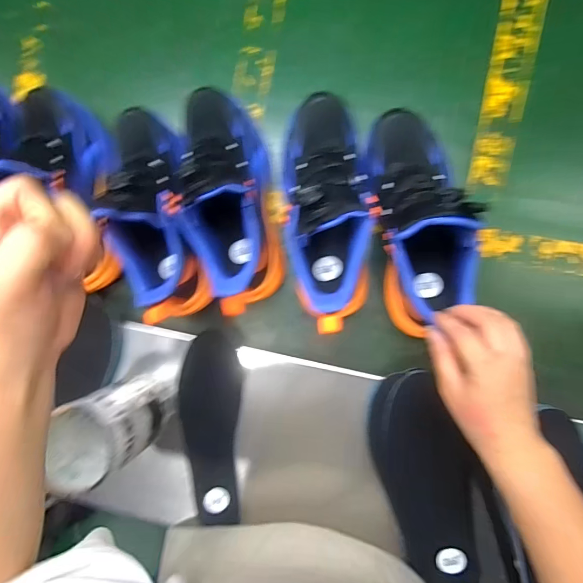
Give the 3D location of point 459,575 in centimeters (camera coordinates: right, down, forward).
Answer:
(17.9, 30.2, 39.8)

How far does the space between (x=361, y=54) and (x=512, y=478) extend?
1.534ft

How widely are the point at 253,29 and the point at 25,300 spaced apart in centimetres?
44.4

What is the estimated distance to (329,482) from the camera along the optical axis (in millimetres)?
517

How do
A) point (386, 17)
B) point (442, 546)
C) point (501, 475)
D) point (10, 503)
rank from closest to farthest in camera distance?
point (10, 503)
point (501, 475)
point (442, 546)
point (386, 17)

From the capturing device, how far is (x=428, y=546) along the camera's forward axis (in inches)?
15.95

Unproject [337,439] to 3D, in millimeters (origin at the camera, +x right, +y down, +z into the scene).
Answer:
(71, 227, 572)

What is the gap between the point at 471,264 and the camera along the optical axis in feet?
1.144

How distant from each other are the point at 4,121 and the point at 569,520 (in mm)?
689

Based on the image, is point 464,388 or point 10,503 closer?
point 10,503

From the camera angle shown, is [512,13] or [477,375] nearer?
[477,375]

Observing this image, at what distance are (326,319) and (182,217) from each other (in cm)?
17.5

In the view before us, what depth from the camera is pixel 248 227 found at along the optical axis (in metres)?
0.375

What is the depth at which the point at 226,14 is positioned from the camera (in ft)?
1.545

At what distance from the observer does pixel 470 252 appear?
34.3 centimetres

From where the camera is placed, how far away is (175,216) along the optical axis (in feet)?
1.216

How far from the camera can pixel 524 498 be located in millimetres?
271

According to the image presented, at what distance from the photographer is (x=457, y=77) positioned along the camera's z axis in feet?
1.442

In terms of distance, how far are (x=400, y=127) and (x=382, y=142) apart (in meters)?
0.026

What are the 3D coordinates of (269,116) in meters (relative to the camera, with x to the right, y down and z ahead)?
(-0.028, -0.220, 0.472)

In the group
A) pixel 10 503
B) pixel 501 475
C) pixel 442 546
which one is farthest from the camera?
pixel 442 546

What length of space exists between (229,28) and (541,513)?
0.586 m

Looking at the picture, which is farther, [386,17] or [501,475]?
[386,17]
